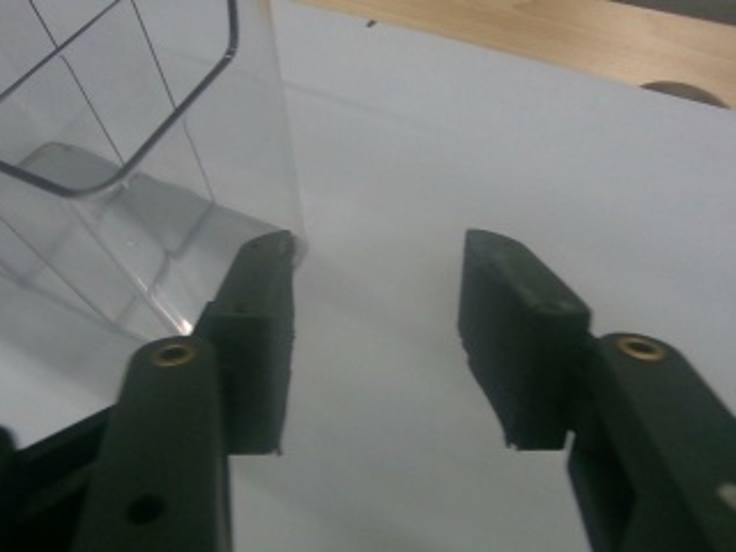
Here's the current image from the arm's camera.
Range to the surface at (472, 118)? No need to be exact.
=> 21 centimetres
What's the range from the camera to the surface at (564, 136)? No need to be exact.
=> 21 centimetres
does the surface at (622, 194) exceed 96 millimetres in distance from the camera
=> Yep
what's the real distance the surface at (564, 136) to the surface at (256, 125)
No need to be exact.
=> 14 centimetres
